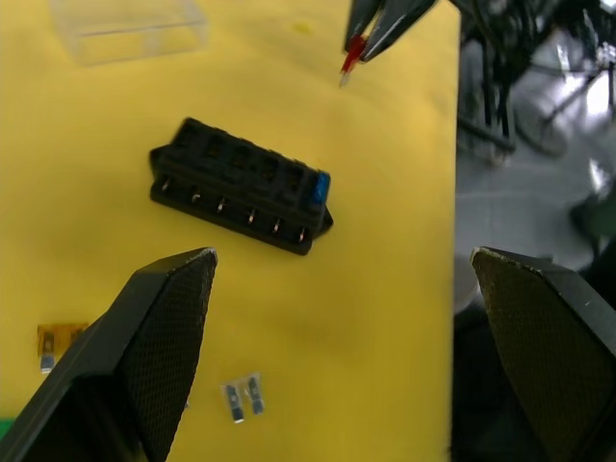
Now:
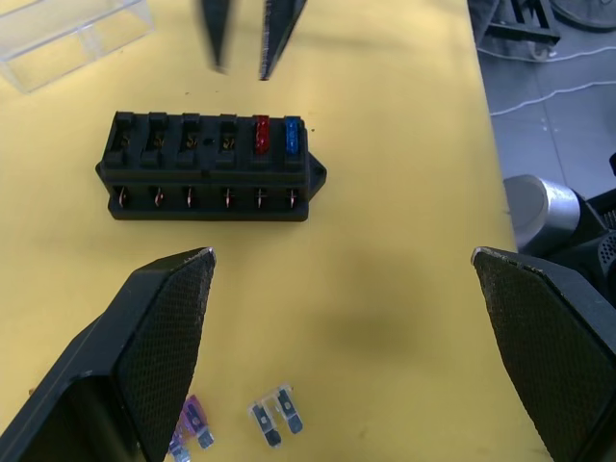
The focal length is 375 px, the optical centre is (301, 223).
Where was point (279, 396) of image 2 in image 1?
[249, 381]
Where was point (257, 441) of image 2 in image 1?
[224, 414]
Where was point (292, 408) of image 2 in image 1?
[257, 394]
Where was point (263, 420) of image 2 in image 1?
[233, 398]
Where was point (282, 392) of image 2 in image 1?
[252, 379]
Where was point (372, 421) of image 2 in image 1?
[318, 417]
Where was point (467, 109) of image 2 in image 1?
[438, 193]
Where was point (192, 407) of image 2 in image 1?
hidden
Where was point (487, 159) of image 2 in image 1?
[444, 237]
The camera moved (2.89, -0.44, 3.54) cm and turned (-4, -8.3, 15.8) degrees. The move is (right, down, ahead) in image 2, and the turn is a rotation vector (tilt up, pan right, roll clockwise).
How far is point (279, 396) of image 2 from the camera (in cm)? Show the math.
Match in image 1: (249, 381)
Lens distortion: small
Without the rotation = (249, 381) rotated by (4, 8.3, -15.8) degrees = (344, 352)
Disparity in x = 344 - 279 = 65 px
Pixels from centre = 344 - 301 = 43 px
Depth = (focal length × move right - pixels from centre × move ahead) / disparity = (375 × 2.89 - 43 × 3.54) / 65 = (1083.75 - 152.22) / 65 = 931.53 / 65 = 14.3 cm
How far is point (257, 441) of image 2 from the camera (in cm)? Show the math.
Match in image 1: (224, 414)
Lens distortion: small
Without the rotation = (224, 414) rotated by (4, 8.3, -15.8) degrees = (329, 387)
Disparity in x = 329 - 257 = 72 px
Pixels from centre = 329 - 301 = 28 px
Depth = (focal length × move right - pixels from centre × move ahead) / disparity = (375 × 2.89 - 28 × 3.54) / 72 = (1083.75 - 99.12) / 72 = 984.63 / 72 = 13.7 cm
